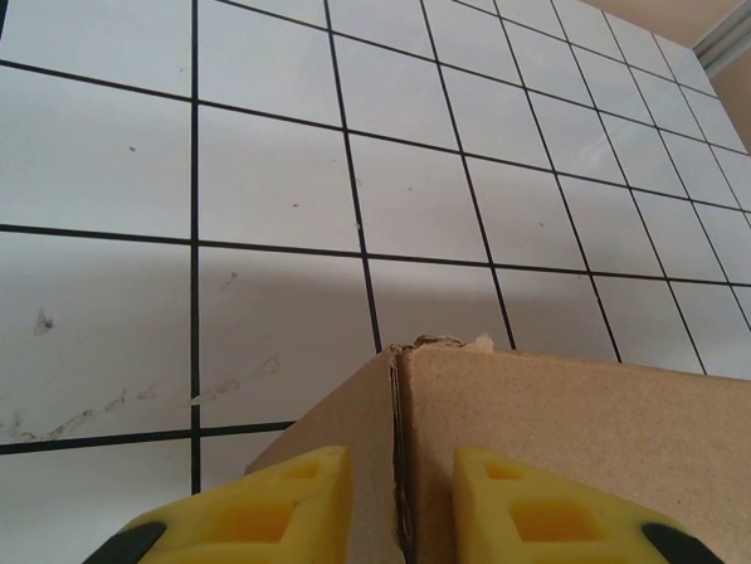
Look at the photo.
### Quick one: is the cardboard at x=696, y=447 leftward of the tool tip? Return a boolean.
false

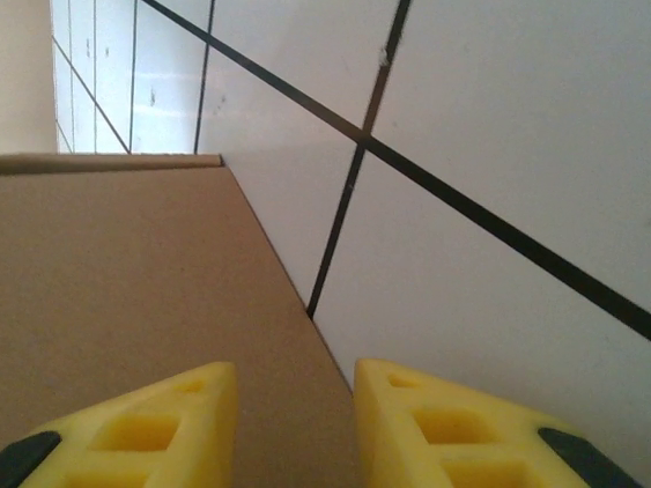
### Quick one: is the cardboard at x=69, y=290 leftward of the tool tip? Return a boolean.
true

